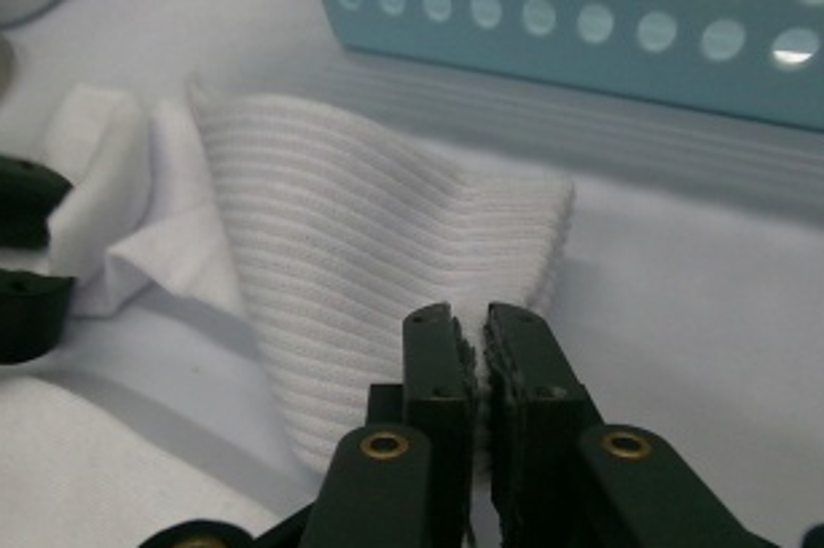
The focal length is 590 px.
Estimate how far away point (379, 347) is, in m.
0.098
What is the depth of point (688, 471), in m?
0.065
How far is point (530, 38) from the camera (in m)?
0.156
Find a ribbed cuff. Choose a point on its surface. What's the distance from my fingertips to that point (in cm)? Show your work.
Where the fingertips would meet: at (468, 356), depth ≈ 11.2 cm
Ribbed cuff: at (350, 243), depth ≈ 10.0 cm
Ahead = object depth - fingertip depth = 10.0 - 11.2 = -1.2 cm
Right of the fingertips ≈ -2.1 cm
Down from the fingertips ≈ -2.0 cm
Distance = √(ahead² + right² + down²) = √((-1.2)² + (-2.1)² + (-2.0)²) = 3.1 cm
